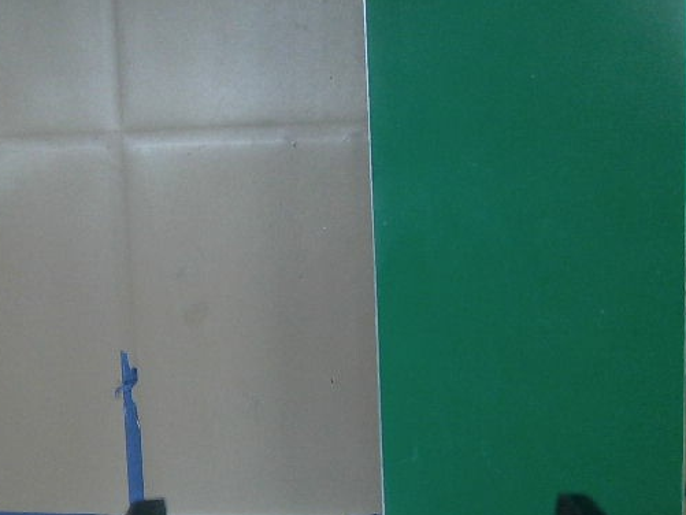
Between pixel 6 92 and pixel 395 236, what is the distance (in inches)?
10.42

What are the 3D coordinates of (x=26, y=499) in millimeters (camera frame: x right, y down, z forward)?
(-209, 160, 405)

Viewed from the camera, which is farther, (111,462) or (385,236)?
(111,462)

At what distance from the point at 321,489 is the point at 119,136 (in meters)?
0.254

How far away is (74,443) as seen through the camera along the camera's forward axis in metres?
0.401

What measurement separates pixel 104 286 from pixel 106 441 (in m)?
0.101

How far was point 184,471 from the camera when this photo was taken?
0.399 meters

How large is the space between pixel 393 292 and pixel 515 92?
111 millimetres

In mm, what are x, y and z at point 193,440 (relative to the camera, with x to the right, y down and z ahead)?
(-95, 117, 398)

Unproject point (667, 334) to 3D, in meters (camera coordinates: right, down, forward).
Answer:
(0.156, 0.037, 0.311)

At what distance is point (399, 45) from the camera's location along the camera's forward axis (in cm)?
30.6

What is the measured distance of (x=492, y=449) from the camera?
0.318 m

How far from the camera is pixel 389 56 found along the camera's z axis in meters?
0.306

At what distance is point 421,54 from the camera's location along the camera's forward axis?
0.306 metres

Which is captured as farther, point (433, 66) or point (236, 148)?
point (236, 148)

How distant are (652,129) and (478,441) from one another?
171 mm

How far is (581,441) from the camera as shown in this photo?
0.316 m

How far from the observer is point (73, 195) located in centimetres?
39.1

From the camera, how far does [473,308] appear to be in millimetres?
313

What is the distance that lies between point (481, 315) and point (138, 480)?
9.73 inches

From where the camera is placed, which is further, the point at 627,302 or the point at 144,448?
the point at 144,448
